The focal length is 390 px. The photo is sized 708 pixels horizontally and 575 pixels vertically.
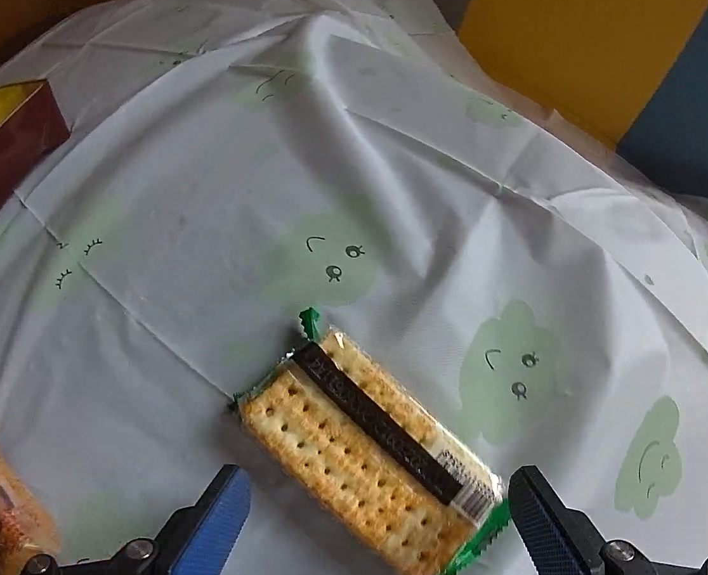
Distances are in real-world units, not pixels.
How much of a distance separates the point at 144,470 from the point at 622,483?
0.670ft

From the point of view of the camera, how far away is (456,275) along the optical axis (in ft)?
0.56

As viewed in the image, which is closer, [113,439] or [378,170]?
[113,439]

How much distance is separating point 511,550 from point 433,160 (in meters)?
0.19

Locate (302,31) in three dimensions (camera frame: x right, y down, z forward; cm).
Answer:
(-4.2, -20.3, 25.6)

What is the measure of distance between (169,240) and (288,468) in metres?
0.12

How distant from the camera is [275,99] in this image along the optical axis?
21.6cm

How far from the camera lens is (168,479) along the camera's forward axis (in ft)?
0.39

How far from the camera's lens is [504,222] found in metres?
0.19

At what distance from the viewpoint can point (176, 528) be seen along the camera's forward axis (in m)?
0.07

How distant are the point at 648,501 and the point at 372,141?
23.3 cm

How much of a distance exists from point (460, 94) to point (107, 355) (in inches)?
10.24

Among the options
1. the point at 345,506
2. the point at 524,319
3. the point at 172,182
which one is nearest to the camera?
the point at 345,506

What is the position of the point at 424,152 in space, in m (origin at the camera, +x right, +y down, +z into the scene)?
(0.037, -0.076, 0.206)

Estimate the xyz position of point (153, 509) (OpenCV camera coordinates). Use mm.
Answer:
(-77, 77, 113)

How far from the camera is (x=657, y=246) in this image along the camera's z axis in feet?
0.65

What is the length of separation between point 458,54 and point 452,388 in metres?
0.64

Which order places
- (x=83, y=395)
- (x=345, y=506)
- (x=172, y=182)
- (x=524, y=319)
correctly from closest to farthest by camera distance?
(x=345, y=506), (x=83, y=395), (x=524, y=319), (x=172, y=182)

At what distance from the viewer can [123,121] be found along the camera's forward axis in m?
0.21

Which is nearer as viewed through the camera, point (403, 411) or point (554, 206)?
point (403, 411)

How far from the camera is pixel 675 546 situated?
111 mm

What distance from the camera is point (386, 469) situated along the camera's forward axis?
0.12 meters

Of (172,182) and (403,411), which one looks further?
(172,182)
